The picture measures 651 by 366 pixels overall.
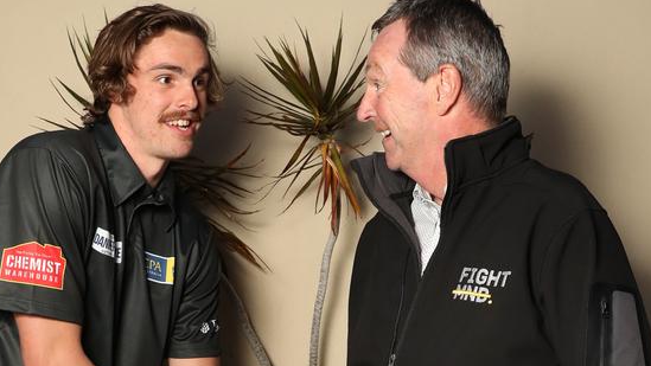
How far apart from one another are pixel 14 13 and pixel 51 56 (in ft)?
0.76

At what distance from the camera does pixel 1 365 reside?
2.39 metres

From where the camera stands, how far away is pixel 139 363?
8.84 feet

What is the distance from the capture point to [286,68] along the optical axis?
3.27m

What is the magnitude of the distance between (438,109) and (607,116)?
1598 millimetres

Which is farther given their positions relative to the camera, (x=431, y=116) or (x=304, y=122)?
(x=304, y=122)

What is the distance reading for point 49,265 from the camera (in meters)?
2.32

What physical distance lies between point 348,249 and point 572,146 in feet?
3.16

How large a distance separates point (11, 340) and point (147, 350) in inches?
17.7

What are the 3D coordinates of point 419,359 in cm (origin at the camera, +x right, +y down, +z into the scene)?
(21, 40, 206)

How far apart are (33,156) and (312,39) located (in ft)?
4.92

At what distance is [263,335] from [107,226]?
123 centimetres

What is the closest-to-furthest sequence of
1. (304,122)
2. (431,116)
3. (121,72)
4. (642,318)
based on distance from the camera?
(642,318), (431,116), (121,72), (304,122)

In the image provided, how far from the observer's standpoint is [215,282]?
2.97m

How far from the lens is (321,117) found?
3315 mm

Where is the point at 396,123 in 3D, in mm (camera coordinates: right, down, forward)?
(176, -147, 2256)

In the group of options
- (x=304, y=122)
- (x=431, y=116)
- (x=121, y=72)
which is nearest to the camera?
(x=431, y=116)

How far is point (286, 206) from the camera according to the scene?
3.61m

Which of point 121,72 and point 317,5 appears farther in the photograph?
point 317,5

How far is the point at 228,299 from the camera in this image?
361 centimetres

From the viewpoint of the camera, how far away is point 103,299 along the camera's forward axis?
252 cm

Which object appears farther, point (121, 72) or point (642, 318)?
point (121, 72)

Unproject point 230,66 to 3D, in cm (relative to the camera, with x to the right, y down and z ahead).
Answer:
(-38, -46, 362)
